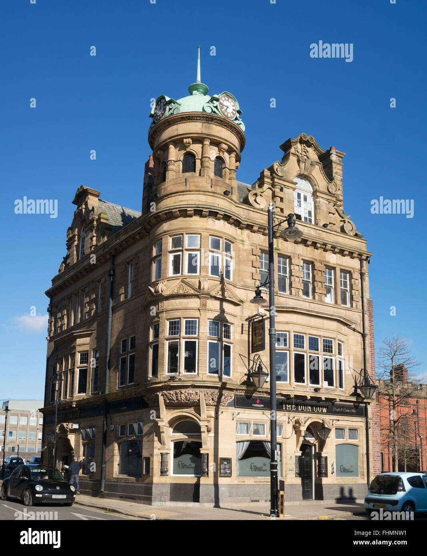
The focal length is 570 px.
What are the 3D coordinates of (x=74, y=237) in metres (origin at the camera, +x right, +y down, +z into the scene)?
(-9.92, -2.89, 40.34)

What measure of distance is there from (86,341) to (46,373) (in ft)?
28.0

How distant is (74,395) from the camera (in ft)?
113

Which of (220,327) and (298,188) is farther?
(298,188)

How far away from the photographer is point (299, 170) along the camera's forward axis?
3231 cm

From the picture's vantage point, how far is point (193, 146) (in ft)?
92.8

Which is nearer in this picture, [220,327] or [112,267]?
[220,327]

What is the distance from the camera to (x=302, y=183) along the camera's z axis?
3250cm

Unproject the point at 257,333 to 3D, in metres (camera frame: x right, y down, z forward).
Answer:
(2.04, 2.54, 26.22)

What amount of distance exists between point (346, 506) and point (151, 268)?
14384 millimetres

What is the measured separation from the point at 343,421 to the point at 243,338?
7.54 meters

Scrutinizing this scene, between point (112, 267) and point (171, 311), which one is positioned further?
point (112, 267)

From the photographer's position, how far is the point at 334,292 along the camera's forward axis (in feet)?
105

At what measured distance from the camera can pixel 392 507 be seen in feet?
67.4

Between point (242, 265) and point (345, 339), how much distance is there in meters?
7.44

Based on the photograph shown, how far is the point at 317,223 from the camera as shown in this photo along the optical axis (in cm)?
3216

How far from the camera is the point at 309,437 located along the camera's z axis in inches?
1133

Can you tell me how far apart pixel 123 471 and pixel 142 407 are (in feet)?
12.9

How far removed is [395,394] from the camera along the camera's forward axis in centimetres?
4728

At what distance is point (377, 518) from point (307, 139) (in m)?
20.9

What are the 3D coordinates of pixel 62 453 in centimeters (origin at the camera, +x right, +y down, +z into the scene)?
(-973, 1130, 3644)
